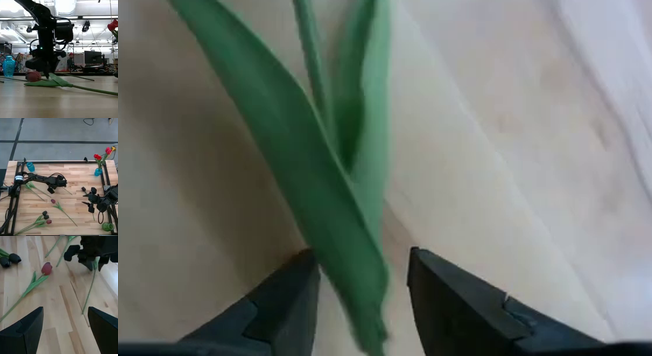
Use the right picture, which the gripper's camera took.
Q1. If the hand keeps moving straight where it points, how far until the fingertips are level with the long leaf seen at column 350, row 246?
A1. 5 millimetres

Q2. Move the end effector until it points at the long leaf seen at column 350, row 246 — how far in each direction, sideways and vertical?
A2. Left: 4 millimetres / up: 2 millimetres

